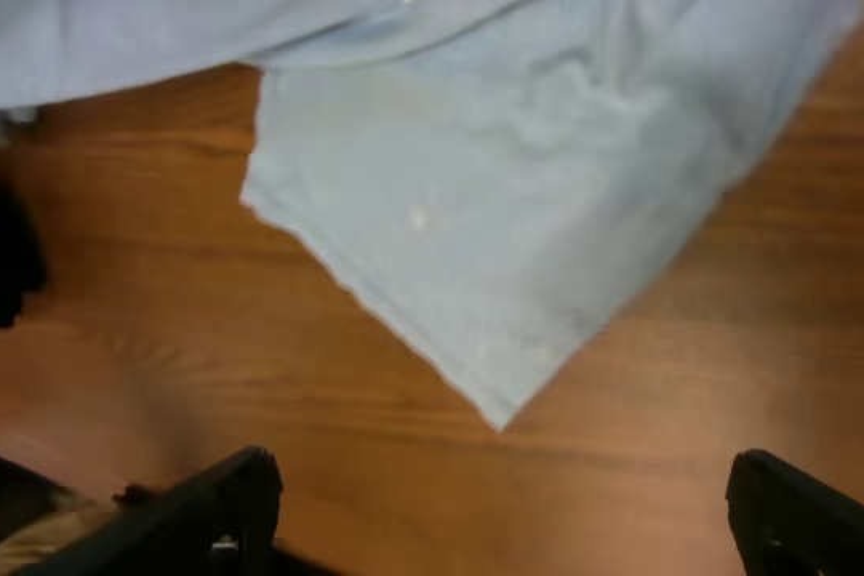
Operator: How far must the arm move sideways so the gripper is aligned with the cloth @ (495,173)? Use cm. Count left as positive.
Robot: 0.4
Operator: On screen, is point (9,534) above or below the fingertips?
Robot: below
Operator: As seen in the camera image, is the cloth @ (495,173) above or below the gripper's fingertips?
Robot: above
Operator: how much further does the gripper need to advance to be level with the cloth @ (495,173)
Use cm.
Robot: 15.6
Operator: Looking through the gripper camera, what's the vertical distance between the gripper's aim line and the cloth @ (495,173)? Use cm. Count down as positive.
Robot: -2.1
